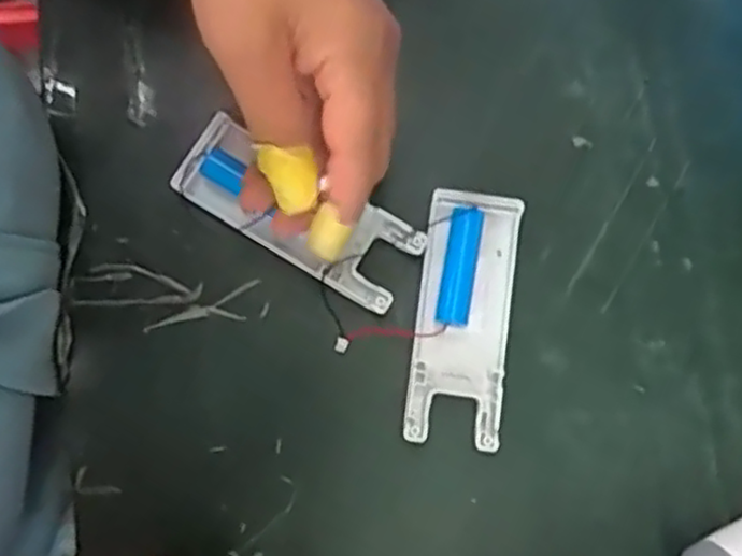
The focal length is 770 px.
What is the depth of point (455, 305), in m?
0.32
